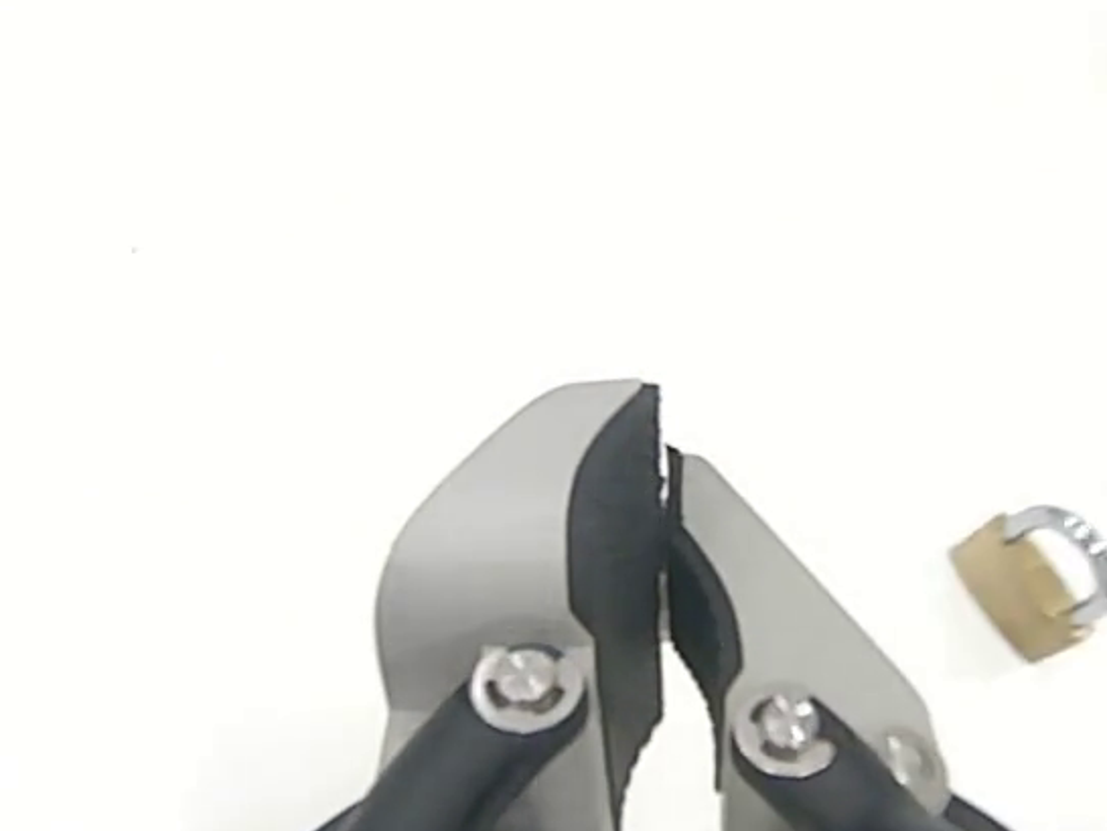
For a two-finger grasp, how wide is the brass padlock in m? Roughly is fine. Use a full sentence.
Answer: From the image, the width of the brass padlock is estimated at 0.04m.
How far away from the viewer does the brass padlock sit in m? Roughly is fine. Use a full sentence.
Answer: The distance from the camera to the brass padlock comes out to 0.30m.
